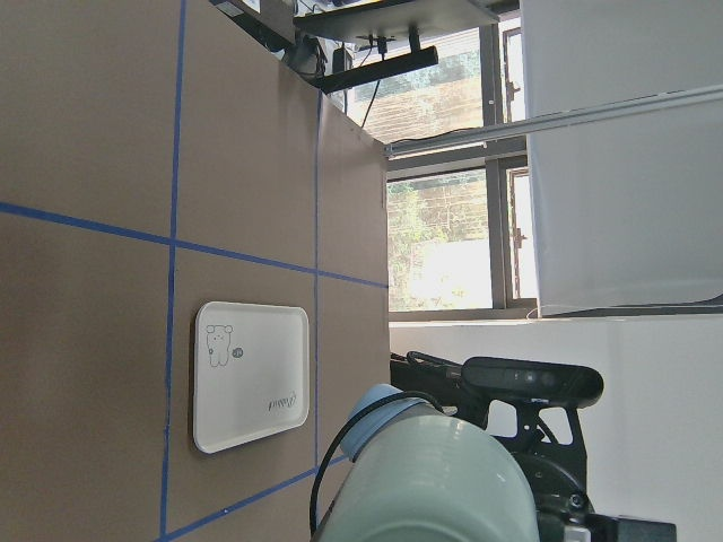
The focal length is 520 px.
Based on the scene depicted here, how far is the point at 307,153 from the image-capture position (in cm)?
109.1

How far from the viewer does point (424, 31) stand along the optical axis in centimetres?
118.8

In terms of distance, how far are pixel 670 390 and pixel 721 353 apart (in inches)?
9.47

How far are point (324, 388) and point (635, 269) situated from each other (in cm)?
185.8

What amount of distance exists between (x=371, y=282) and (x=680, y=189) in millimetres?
1749

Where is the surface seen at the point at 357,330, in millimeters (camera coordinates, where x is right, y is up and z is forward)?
(-10, -136, 1248)

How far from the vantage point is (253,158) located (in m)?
0.919

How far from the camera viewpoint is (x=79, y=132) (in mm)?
613

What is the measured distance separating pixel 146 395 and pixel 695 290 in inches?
92.03

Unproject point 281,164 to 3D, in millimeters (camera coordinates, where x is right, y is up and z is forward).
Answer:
(-152, 208, 1000)

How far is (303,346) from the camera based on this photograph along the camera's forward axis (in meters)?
1.019

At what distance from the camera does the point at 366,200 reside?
1343 mm

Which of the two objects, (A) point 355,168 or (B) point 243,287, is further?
(A) point 355,168

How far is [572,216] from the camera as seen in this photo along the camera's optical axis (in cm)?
252.5

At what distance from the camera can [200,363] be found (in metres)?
0.765

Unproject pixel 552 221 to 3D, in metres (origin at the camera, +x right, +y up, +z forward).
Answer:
(0.935, 0.251, 2.564)

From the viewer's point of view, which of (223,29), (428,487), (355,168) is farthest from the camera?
(355,168)

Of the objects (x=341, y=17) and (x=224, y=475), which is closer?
(x=224, y=475)

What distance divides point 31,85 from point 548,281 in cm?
236.3

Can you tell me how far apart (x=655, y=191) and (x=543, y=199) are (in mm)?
485

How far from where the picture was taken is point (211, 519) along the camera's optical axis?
770 millimetres

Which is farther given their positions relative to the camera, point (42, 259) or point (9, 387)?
point (42, 259)

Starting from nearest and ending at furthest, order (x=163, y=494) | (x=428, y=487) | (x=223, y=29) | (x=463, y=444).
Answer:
(x=428, y=487), (x=463, y=444), (x=163, y=494), (x=223, y=29)
